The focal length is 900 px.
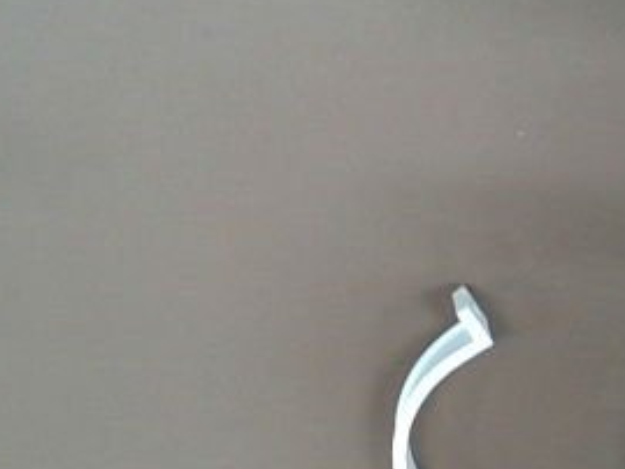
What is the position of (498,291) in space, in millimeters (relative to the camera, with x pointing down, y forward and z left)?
(29, 453, -95)

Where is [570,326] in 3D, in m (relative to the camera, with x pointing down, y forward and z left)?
(0.048, 0.453, -0.134)

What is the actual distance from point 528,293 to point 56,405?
0.26m

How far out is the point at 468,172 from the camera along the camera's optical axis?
1.423 ft

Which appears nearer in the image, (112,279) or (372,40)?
(372,40)

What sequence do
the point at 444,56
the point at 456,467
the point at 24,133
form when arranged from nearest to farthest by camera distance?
the point at 444,56
the point at 24,133
the point at 456,467

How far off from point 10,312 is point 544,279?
10.97 inches

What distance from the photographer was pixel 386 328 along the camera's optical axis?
468 millimetres

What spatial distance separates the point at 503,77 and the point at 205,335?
0.20m

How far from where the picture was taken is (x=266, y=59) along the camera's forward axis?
0.43m

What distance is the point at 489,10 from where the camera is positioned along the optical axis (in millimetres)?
406

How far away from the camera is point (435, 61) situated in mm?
417

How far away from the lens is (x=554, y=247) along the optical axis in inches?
17.34

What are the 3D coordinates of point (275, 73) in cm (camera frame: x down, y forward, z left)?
(-7.5, 43.0, 1.6)

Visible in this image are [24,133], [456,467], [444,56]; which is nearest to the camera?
[444,56]

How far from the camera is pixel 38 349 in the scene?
1.636 feet

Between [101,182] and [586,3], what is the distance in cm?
24.8

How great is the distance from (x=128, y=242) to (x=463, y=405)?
19.4 centimetres

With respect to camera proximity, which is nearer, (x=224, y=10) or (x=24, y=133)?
(x=224, y=10)

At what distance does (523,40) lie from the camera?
409 millimetres

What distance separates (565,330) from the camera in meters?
0.46

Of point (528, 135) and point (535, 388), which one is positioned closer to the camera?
point (528, 135)

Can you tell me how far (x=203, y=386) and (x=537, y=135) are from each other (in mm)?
222
